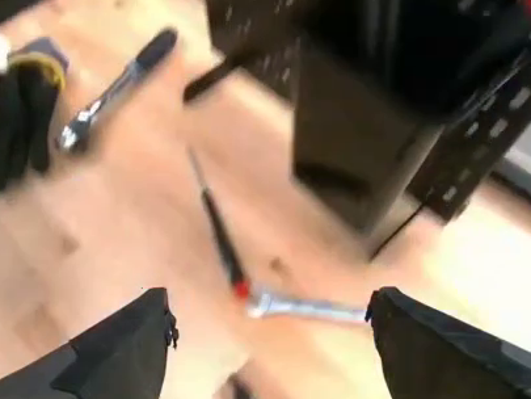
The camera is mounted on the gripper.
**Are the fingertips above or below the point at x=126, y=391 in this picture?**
The fingertips appear above the point at x=126, y=391 in the picture.

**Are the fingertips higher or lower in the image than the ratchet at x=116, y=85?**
In the image, the fingertips appear lower than the ratchet at x=116, y=85.

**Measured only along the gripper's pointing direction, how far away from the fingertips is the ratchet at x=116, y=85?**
39.3 cm forward.

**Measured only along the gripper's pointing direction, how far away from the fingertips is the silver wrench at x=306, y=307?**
21.3 cm forward.

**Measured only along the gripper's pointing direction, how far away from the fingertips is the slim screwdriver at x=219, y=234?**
26.6 cm forward.

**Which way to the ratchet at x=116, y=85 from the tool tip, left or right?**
Left for the ratchet at x=116, y=85.

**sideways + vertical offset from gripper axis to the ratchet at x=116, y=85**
It's 14.1 cm left and 4.2 cm up in the gripper's frame.

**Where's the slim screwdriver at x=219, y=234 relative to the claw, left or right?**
Hmm, left.

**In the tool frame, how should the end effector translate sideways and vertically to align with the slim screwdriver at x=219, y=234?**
Shift 2.5 cm left and 8.2 cm down.

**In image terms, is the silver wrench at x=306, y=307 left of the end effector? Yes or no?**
No

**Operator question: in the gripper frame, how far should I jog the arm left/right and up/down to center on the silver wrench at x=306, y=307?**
It's 4.8 cm right and 12.7 cm down.

